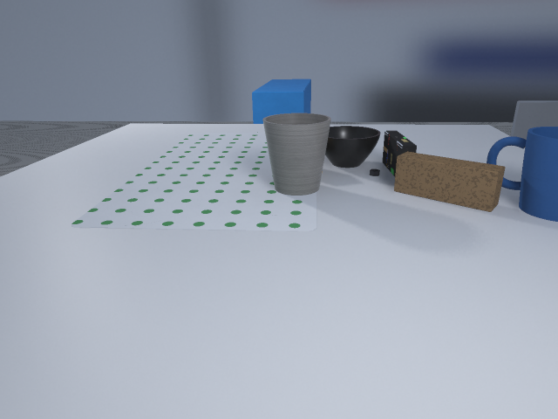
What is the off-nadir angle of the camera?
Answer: 68°.
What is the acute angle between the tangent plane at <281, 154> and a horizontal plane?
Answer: 82°.
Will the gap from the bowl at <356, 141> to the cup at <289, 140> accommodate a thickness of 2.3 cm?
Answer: Yes.
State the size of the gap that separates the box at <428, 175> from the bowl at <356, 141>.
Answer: 7.1 cm.
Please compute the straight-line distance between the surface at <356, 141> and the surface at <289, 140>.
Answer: 13.6 cm.
